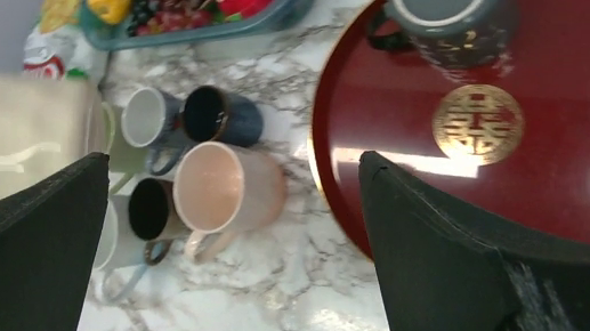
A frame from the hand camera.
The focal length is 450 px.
Input: The red plate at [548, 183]: nearer than 700 mm to the end effector's fingertips?
Output: yes
Input: Give me the fingertip distance to the white handle at [213, 242]. Give it in millimeters. Roughly is fine.
Output: The white handle at [213, 242] sits 379 mm from the gripper's fingertips.
Input: Say whether the cream mug at [228, 187] is less than 690 mm from the pincer tips.
Output: yes
